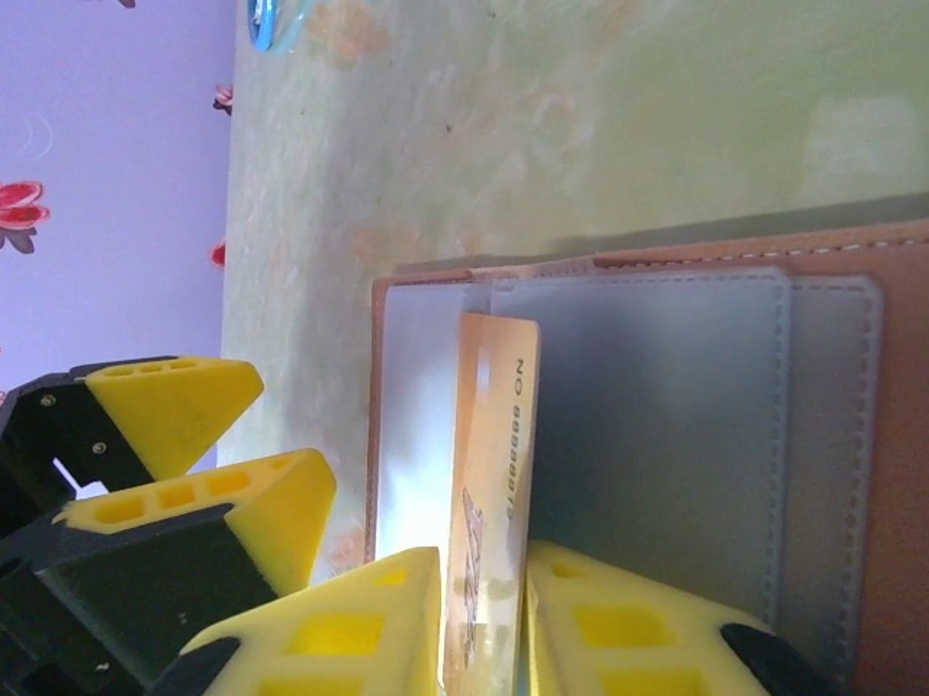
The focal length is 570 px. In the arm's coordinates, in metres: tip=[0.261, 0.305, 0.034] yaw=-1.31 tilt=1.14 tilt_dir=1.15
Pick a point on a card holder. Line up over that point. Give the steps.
Card holder: at (653, 437)
Where the gripper would land: (487, 568)
Offset right in the image ≈ 0.021 m
Offset up in the image ≈ 0.021 m
Image right, in the arm's axes = (cos(yaw), sin(yaw)) = (cos(-1.31), sin(-1.31)) = (0.258, -0.966)
Image up, in the arm's axes = (-sin(yaw), cos(yaw)) = (0.966, 0.258)
Move = offset right × image right + offset up × image up = 0.021 × (0.258, -0.966) + 0.021 × (0.966, 0.258) = (0.026, -0.015) m
New position = tip + move = (0.261, 0.305) + (0.026, -0.015) = (0.287, 0.290) m
Distance to move = √(0.026² + (-0.015)²) = 0.030 m
Lined up before moving (within 0.02 m)? 0.030 ≥ 0.02, so no
